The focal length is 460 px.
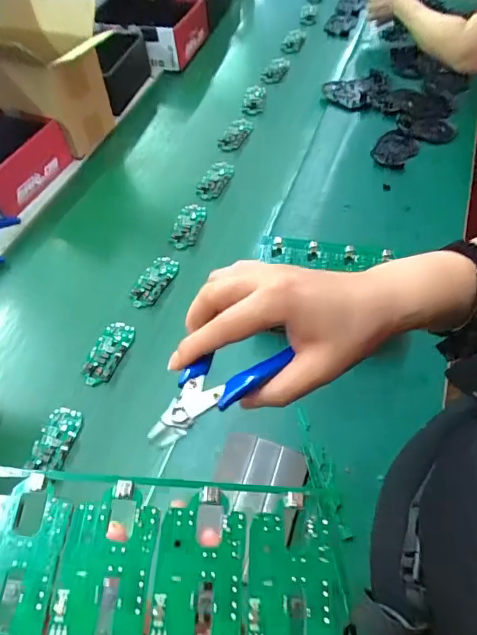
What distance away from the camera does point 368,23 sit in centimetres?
97.0

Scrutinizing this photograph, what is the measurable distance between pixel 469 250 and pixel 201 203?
1.780ft

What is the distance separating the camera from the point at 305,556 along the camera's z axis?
0.25 m

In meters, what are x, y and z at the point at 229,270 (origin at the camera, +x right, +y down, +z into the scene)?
(-0.006, -0.031, 0.303)

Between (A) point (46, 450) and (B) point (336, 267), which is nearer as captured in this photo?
(A) point (46, 450)

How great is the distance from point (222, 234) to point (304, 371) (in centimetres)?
59.4

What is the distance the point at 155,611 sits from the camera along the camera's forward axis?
0.766ft

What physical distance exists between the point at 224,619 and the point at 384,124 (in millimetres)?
885

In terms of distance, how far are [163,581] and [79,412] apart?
385 millimetres

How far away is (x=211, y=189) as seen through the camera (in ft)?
2.62

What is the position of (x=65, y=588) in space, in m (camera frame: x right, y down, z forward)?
(-0.087, 0.137, 0.235)

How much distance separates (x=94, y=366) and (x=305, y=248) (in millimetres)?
323

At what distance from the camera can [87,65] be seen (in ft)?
2.41

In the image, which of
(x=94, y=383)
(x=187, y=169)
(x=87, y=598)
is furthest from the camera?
(x=187, y=169)

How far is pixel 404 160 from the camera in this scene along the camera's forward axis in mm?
846

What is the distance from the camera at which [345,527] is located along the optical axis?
49.5cm

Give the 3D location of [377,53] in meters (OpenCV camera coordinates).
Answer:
(0.311, -0.592, 1.041)

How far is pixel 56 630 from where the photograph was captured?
0.23 meters

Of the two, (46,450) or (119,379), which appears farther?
(119,379)

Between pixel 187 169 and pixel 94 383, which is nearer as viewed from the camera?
pixel 94 383

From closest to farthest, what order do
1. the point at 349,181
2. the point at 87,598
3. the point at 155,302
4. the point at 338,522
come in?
the point at 87,598 → the point at 338,522 → the point at 155,302 → the point at 349,181

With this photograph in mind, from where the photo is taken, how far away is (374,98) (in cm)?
92.6

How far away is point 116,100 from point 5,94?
0.885 feet
